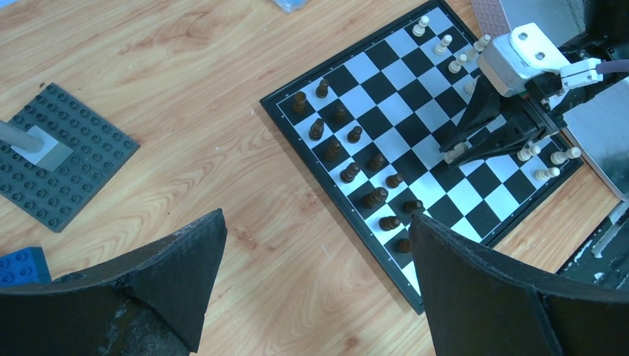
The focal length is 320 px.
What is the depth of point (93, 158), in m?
0.366
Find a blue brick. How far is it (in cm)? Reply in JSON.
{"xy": [22, 265], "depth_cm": 32.2}
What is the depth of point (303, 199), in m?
0.396
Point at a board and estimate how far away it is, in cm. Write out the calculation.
Pixel: (396, 88)
Opposite edges: (343, 51), (501, 239)
Span in pixels = sqrt((501 - 343)**2 + (239 - 51)**2) = 246 px
Real span ~ 31.4 cm
Depth = focal length * real span / span in pixels = 320 * 31.4 / 246 = 40.8 cm
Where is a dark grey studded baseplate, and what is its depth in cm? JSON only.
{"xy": [51, 194], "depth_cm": 35.1}
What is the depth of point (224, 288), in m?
0.361
